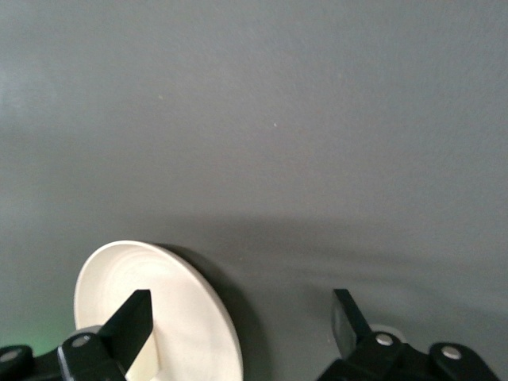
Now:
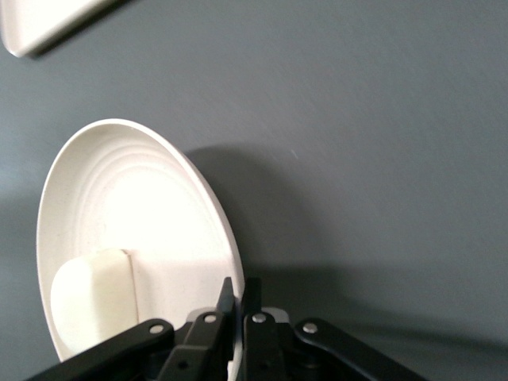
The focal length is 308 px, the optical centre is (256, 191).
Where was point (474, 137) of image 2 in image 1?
[412, 129]
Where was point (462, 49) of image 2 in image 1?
[415, 57]
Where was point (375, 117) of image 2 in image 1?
[341, 102]
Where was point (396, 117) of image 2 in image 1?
[358, 104]
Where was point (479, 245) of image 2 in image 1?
[402, 211]
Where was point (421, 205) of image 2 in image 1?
[366, 177]
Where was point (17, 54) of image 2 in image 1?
out of view
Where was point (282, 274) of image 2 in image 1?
[254, 222]
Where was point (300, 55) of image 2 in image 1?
[287, 38]
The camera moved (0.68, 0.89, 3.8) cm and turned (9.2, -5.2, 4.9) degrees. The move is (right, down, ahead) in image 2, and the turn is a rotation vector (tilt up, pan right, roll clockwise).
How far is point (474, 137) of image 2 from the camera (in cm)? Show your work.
Same point in image 1: (412, 129)
Lens distortion: small
With the camera's turn undone = (412, 129) rotated by (-9.2, 5.2, -4.9) degrees = (441, 163)
Parallax in x = 441 − 474 = -33 px
Pixels from centre = 441 − 256 = 185 px
Depth = (focal length × move right − pixels from centre × move ahead) ÷ parallax = (308 × 0.68 − 185 × 3.8) ÷ (-33) = (209.44 − 703) ÷ (-33) = -493.56 ÷ (-33) = 15.0 cm
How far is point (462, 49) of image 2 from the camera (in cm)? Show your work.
Same point in image 1: (415, 57)
Lens distortion: small
With the camera's turn undone = (415, 57) rotated by (-9.2, 5.2, -4.9) degrees = (431, 94)
Parallax in y = 94 − 49 = 45 px
Pixels from centre = 94 − 191 = -97 px
Depth = (focal length × move down − pixels from centre × move ahead) ÷ parallax = (308 × 0.89 − (-97) × 3.8) ÷ 45 = (274.12 − (-368.6)) ÷ 45 = 642.72 ÷ 45 = 14.3 cm
